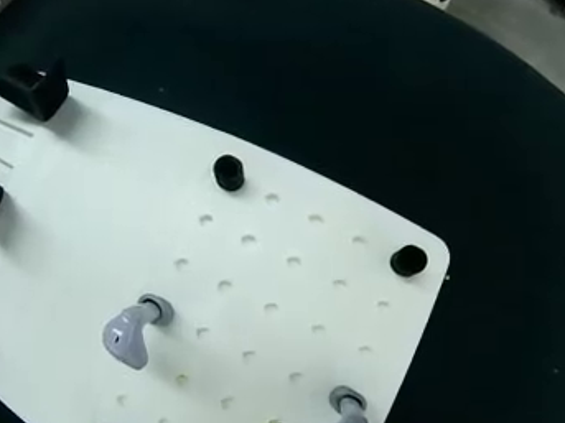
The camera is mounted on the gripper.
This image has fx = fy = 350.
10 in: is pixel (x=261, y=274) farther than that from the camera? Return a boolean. false
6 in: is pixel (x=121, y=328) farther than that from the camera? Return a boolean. false
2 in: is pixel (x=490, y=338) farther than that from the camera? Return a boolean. true
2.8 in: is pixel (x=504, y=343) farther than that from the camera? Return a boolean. true
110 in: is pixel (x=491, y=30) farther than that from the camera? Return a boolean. false
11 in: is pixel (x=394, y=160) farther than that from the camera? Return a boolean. false
